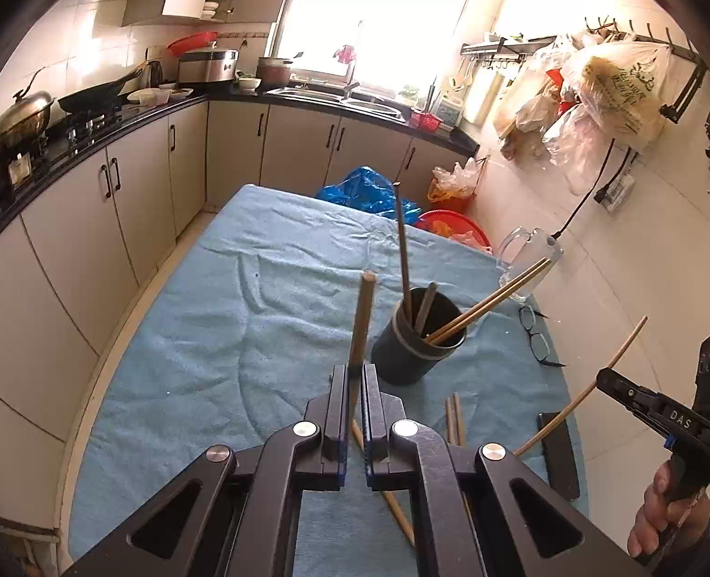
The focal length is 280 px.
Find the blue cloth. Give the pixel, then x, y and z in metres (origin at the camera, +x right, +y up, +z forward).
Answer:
(247,324), at (-0.132, -0.044, 0.329)

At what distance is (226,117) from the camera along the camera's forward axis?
116.7 centimetres

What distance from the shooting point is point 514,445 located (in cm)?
30.2

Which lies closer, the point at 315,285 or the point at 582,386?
the point at 315,285

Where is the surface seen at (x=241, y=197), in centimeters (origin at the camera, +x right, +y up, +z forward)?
(-22.6, 18.4, 51.6)

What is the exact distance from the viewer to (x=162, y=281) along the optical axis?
3.777 ft

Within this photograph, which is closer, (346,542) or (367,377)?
(367,377)

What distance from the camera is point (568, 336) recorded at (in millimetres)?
556

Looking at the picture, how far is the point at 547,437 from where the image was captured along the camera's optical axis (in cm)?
31.1

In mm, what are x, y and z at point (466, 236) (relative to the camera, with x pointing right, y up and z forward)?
(406, 193, 966)

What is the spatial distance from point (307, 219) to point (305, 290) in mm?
183

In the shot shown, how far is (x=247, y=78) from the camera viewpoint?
117.5 cm

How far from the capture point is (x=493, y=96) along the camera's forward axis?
1.088 meters

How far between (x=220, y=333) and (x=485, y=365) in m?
0.377

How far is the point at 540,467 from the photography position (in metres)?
0.281

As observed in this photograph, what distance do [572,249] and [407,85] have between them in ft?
4.989

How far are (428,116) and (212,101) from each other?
114.4 centimetres

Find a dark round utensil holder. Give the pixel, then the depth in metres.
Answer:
(417, 350), 0.272 metres

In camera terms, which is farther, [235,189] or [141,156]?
[235,189]
